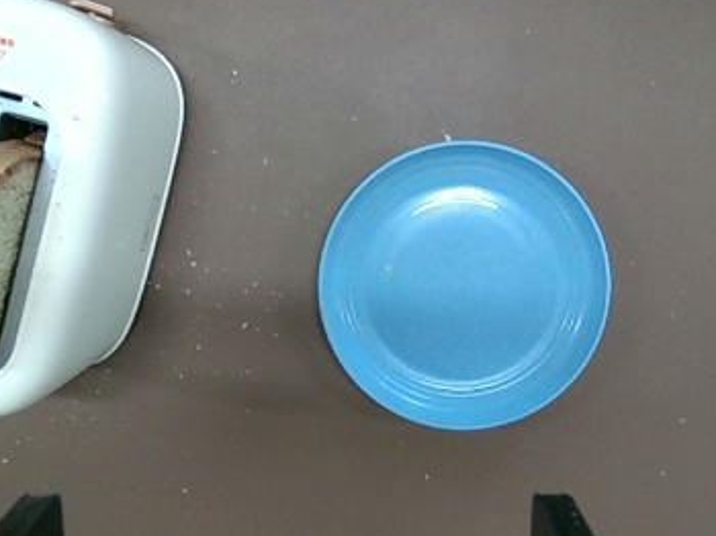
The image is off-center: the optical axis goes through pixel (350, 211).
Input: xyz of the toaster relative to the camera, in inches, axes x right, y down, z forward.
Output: [-6.8, -2.9, 15.4]
